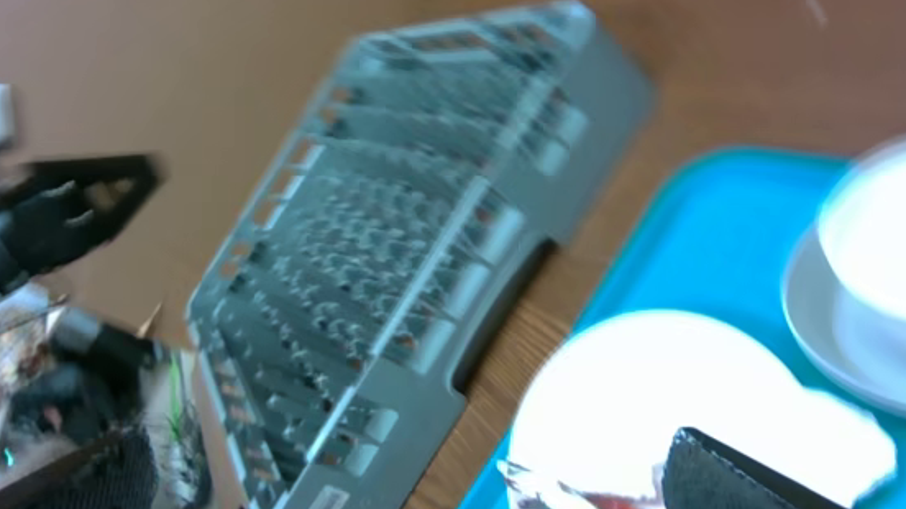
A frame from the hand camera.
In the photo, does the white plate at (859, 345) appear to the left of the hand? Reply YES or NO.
NO
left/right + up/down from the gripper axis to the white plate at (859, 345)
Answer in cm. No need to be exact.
right 22 cm, then down 7 cm
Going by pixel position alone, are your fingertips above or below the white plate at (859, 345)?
below
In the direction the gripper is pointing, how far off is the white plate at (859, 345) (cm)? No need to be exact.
14 cm
